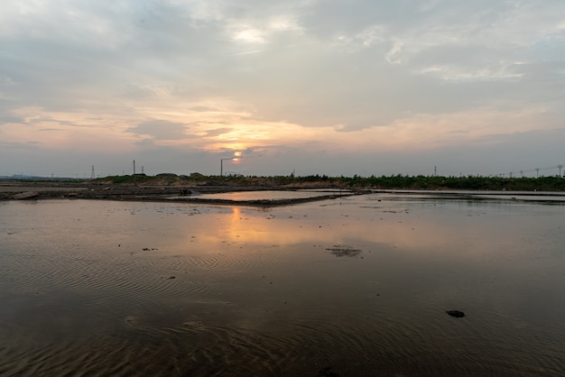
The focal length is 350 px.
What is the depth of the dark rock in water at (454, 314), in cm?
692.6
